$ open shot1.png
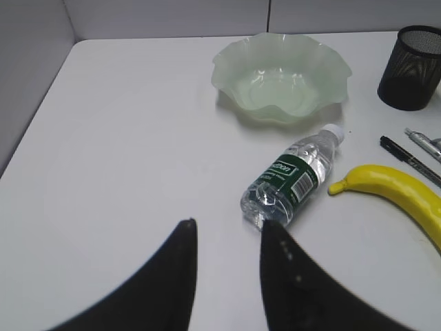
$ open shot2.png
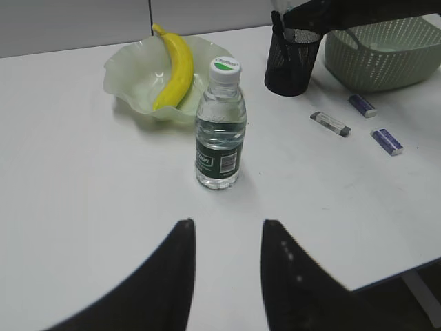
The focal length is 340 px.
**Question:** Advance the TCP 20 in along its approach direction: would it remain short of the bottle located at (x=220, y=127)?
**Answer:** nope

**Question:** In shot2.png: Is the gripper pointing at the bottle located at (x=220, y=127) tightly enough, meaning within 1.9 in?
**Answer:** yep

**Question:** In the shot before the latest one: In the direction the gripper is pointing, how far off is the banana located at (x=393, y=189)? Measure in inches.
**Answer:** approximately 10.2 in

